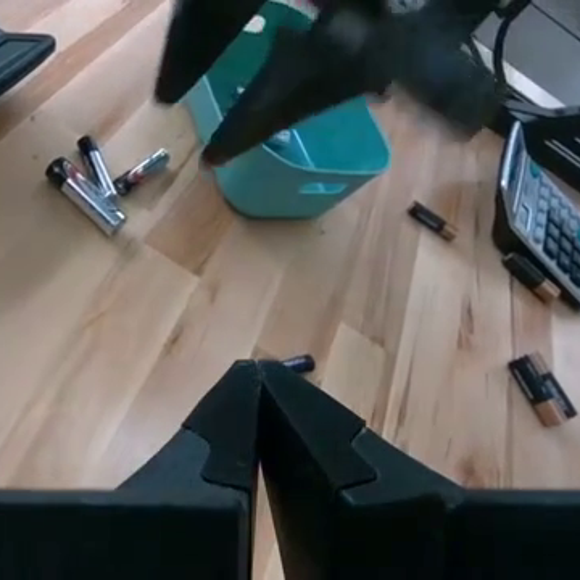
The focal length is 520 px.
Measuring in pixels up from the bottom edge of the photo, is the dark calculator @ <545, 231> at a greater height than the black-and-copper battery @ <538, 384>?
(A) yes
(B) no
A
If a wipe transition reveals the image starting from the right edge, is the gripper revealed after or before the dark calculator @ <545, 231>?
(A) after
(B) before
A
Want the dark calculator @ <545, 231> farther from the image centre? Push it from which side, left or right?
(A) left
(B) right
A
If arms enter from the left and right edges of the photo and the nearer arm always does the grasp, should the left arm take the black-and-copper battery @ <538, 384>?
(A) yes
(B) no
B
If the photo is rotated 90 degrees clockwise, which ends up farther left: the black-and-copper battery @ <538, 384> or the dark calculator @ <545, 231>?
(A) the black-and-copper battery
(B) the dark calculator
A
